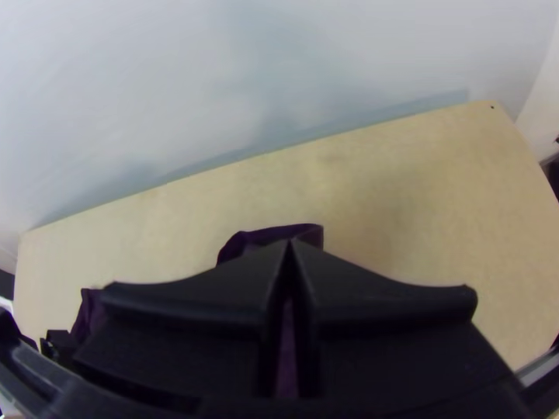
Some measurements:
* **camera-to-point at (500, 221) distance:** 25.0 cm
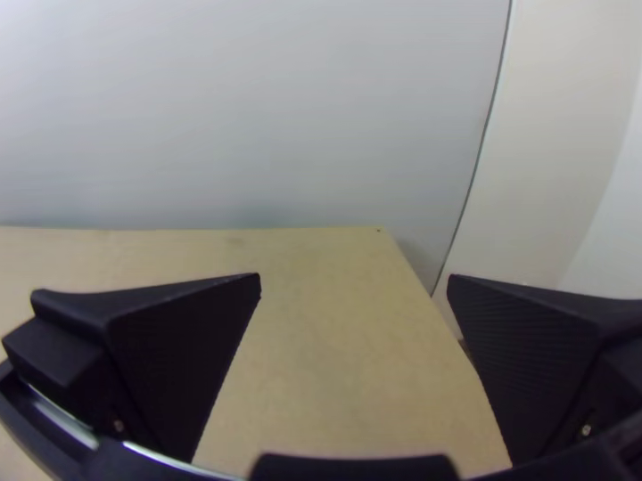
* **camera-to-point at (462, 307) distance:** 9.3 cm
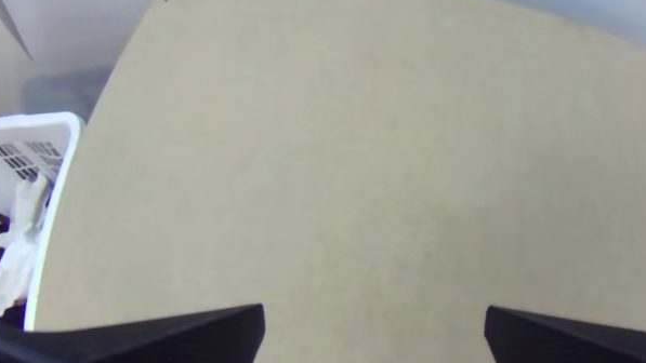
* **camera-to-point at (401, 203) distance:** 30.9 cm
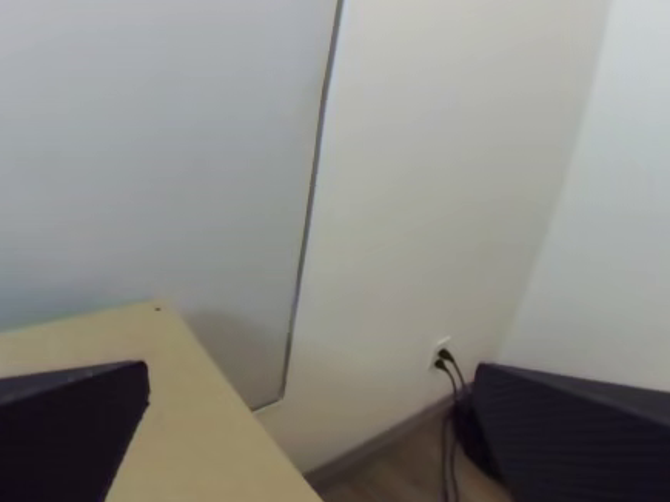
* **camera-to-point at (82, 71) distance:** 51.3 cm
